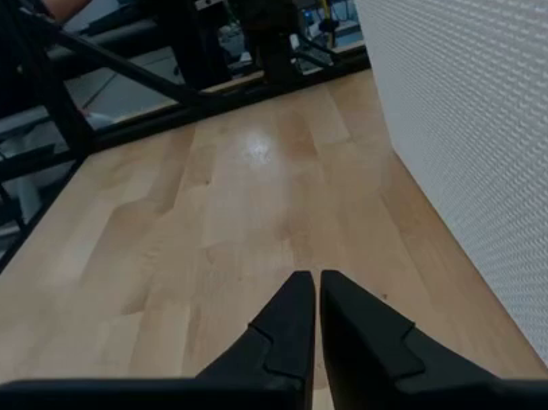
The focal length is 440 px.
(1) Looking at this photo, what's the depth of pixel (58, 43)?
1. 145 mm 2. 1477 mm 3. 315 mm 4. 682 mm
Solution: 4
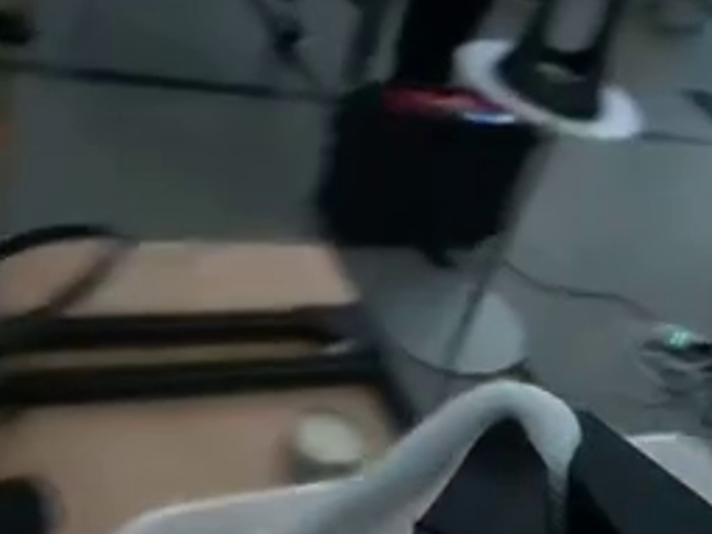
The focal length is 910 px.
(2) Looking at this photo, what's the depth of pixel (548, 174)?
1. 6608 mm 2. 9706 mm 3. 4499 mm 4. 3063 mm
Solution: 4
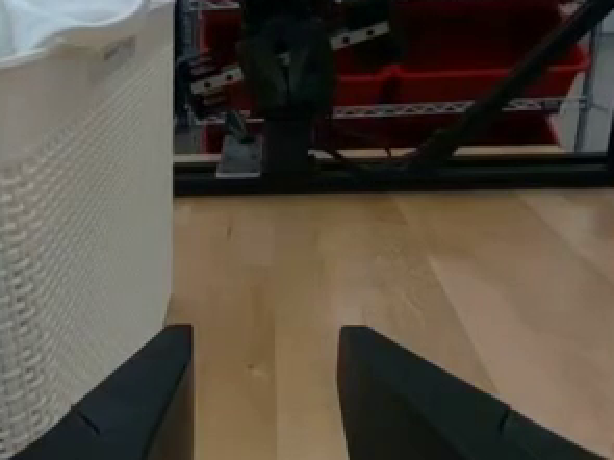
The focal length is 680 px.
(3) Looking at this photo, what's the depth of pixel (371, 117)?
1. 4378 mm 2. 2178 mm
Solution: 2
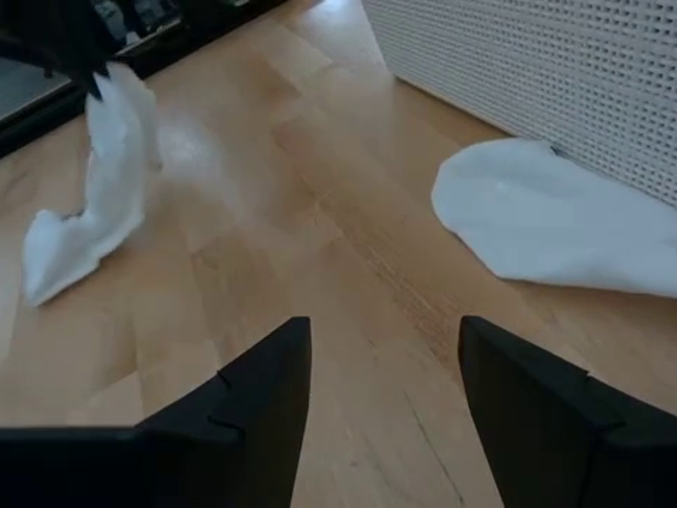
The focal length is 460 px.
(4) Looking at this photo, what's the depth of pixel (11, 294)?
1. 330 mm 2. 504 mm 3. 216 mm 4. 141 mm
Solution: 1
